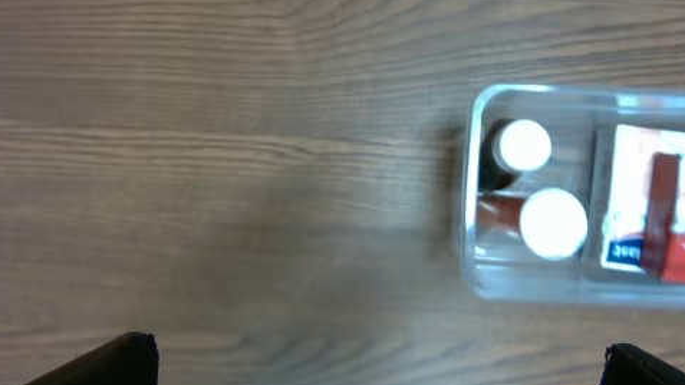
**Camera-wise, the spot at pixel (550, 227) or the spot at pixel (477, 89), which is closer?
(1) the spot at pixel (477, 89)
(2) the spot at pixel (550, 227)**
2

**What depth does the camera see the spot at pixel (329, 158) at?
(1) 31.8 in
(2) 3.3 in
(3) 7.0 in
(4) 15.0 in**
4

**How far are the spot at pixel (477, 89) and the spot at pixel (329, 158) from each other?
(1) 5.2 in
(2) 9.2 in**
1

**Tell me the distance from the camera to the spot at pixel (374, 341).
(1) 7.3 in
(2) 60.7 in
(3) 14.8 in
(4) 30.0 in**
3

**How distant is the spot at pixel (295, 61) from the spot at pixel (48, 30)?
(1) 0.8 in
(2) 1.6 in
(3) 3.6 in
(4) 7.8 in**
4

